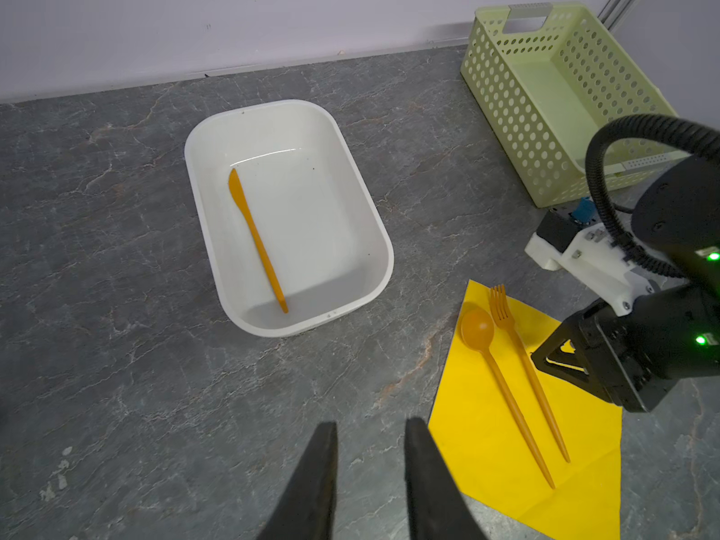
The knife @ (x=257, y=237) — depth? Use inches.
~13.9 in
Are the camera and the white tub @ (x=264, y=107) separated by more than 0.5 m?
nope
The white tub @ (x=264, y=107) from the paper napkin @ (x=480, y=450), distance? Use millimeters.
~412 mm
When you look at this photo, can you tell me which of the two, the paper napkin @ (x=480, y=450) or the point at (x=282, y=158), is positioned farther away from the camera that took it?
the point at (x=282, y=158)
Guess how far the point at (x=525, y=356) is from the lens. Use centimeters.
~34.2 cm
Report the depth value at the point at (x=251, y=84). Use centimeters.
~44.7 cm
